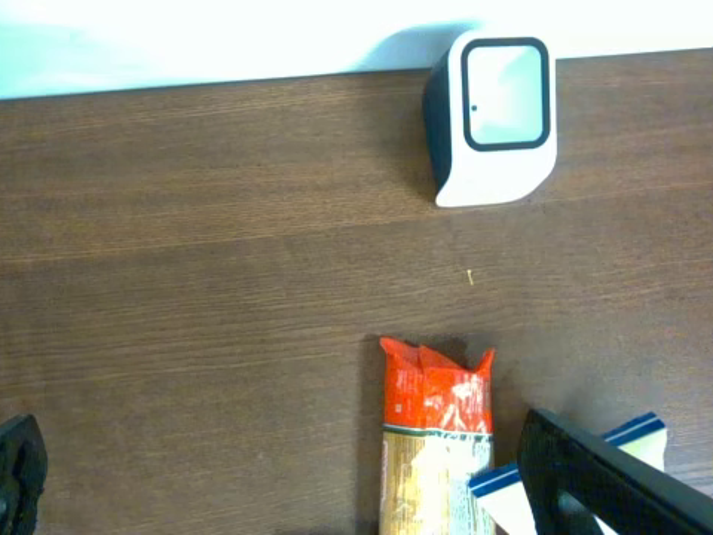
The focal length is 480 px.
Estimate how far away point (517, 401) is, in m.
0.40
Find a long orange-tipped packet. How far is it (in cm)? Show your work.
Pixel: (437, 409)
Opposite edges: (383, 436), (490, 436)
Apparent span = 490 − 383 = 107 px
True span ≈ 7.9 cm
Distance from the camera = focal length × true span / apparent span = 480 × 7.9 / 107 = 35.4 cm
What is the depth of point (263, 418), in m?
0.38
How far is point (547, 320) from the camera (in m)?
0.42
